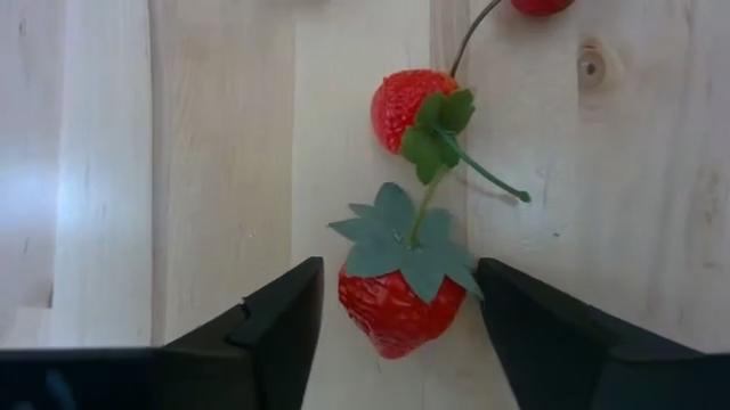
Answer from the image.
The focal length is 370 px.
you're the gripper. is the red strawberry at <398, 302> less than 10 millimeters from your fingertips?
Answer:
No.
